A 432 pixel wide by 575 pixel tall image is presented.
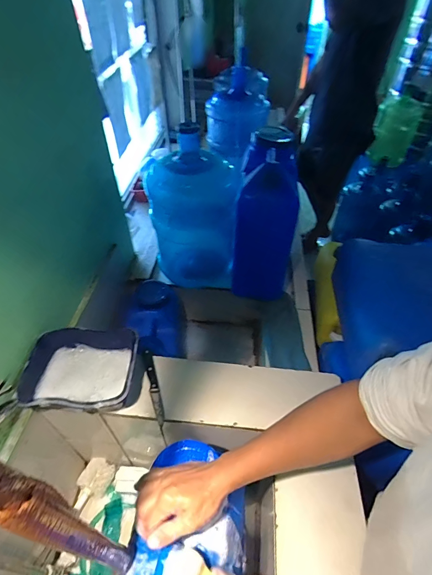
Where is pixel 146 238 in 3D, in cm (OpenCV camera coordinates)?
(-27.6, -19.7, 129.7)

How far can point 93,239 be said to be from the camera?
960 mm

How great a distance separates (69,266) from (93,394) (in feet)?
1.271

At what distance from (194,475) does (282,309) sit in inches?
26.49

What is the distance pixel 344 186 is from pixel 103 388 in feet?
7.435

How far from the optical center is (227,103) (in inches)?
51.96

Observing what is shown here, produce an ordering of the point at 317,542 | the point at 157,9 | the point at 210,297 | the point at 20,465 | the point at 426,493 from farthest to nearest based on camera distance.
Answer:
the point at 157,9
the point at 210,297
the point at 20,465
the point at 317,542
the point at 426,493

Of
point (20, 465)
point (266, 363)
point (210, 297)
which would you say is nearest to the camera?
point (20, 465)

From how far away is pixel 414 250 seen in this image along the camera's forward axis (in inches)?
32.79

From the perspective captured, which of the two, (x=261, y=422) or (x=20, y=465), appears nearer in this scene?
(x=261, y=422)

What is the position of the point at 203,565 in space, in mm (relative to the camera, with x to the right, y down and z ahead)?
(-17, 383, 448)

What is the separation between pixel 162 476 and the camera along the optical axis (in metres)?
0.485

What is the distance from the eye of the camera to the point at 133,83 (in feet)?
5.220

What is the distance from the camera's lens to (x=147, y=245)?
1.251 metres

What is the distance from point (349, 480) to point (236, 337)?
688 mm

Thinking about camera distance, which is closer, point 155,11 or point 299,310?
point 299,310

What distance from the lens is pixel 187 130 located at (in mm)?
843

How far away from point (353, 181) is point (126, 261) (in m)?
1.967

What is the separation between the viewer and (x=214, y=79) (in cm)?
171.7

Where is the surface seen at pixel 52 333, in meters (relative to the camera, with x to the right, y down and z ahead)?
(-0.341, 0.096, 0.682)

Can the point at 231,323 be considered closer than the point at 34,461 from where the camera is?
No

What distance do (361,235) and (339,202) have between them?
0.303 metres

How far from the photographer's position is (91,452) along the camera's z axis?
877 mm
